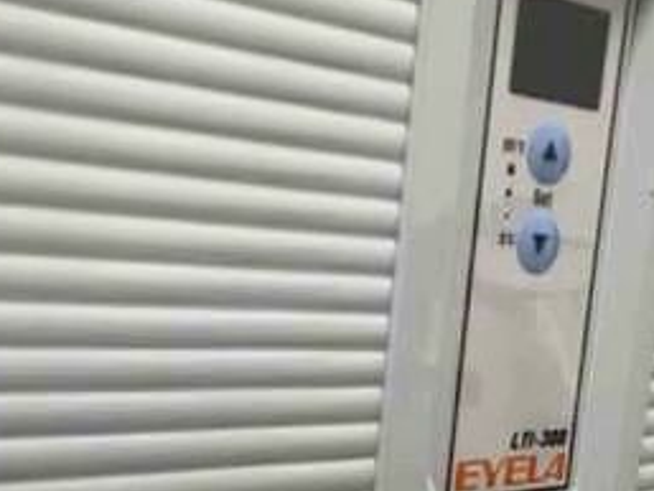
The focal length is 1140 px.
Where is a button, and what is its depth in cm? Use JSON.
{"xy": [548, 143], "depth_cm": 22.8}
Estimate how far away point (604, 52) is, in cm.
23.2
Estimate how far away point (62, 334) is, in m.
0.175
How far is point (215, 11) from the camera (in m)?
0.179
